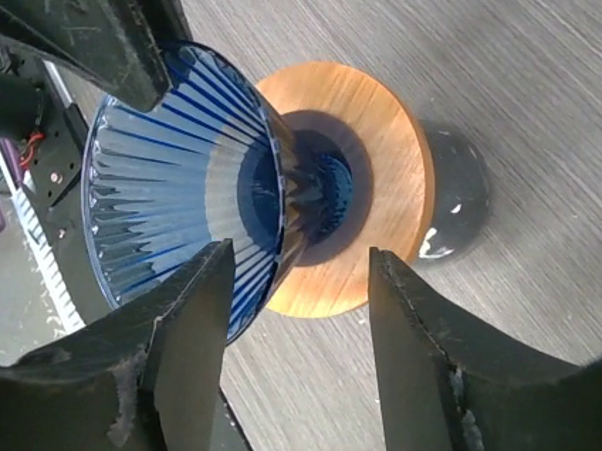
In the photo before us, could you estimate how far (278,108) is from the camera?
0.728ft

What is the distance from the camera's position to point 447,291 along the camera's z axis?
32.9 centimetres

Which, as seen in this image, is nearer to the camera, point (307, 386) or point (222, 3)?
point (307, 386)

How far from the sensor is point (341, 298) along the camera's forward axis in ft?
0.644

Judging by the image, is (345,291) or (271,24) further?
(271,24)

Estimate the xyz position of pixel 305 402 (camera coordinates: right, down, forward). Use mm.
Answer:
(3, 118, 380)

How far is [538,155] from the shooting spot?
0.989 ft

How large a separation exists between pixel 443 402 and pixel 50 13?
0.489ft

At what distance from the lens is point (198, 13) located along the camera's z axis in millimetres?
439

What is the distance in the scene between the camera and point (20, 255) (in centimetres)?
55.8

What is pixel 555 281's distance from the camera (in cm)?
29.7

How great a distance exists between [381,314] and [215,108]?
10.6 cm

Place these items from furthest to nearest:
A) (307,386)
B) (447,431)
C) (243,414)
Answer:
(243,414) > (307,386) > (447,431)

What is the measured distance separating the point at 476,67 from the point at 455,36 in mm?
24

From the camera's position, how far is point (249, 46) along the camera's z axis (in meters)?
0.411

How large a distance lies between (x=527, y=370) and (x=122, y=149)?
0.161 m

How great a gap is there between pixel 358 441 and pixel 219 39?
0.307 meters

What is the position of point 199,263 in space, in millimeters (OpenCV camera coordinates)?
(-23, 8, 128)

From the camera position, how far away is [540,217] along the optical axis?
11.85 inches

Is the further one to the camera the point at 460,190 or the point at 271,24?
the point at 271,24

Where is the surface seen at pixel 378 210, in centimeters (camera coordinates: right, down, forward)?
(2.7, -0.5, 19.7)

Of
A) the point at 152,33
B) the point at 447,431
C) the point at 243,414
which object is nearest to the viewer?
the point at 447,431
